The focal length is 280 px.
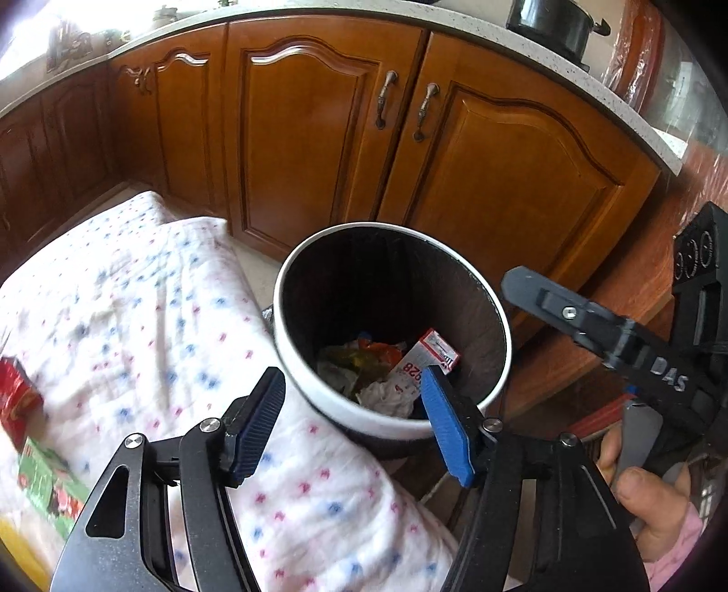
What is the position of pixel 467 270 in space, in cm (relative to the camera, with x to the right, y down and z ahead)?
(11.7, -2.9, 26.3)

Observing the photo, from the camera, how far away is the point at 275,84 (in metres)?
0.438

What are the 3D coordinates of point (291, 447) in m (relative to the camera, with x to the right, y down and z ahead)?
(-0.036, 0.091, 0.153)

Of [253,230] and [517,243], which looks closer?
[517,243]

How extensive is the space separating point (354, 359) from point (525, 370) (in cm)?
59.8

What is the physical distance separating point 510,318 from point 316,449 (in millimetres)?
558

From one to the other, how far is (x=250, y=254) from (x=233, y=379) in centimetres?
76.6

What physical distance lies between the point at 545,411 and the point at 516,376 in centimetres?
20.1

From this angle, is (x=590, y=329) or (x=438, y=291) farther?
(x=438, y=291)

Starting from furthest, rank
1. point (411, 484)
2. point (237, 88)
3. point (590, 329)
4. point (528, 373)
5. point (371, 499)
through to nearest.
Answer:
point (528, 373)
point (237, 88)
point (411, 484)
point (371, 499)
point (590, 329)

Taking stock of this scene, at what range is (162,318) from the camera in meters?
0.191

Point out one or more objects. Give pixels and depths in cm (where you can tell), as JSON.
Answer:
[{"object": "red packet", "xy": [16, 405]}, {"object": "cloth-covered table", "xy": [150, 291], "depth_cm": 20.3}, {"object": "bin", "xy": [314, 391], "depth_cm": 16.0}]

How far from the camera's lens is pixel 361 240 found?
27.3cm

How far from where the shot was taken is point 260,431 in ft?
0.285

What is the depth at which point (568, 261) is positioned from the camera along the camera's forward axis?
40.9 cm

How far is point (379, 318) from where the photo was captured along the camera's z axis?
13.65 inches

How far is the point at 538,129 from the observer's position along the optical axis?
0.992 feet

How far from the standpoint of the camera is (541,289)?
99mm
